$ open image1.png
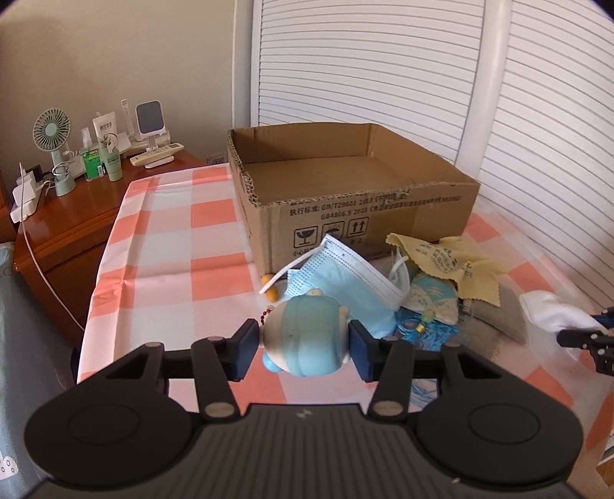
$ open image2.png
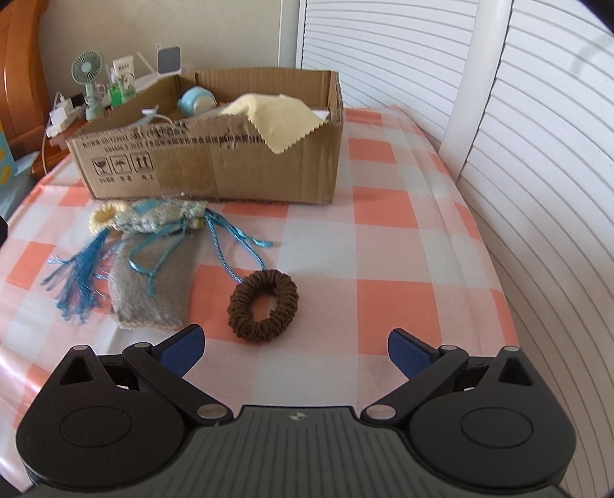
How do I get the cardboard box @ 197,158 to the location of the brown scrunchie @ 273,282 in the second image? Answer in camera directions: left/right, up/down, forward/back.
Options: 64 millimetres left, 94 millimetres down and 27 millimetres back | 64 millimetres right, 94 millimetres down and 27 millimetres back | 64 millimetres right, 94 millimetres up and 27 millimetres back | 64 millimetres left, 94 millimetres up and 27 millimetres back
64 millimetres right, 94 millimetres down and 27 millimetres back
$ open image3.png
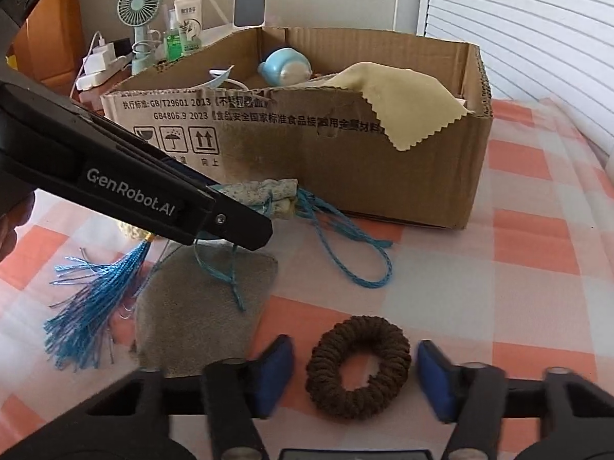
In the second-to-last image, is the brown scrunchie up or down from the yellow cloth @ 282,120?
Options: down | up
down
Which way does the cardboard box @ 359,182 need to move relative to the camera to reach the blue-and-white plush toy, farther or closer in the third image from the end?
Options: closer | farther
closer
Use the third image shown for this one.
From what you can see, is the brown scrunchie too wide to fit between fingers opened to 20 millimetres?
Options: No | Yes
Yes
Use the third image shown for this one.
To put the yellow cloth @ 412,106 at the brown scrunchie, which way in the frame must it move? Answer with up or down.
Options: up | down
down
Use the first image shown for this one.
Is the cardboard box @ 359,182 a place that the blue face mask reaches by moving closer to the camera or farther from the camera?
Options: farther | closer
farther
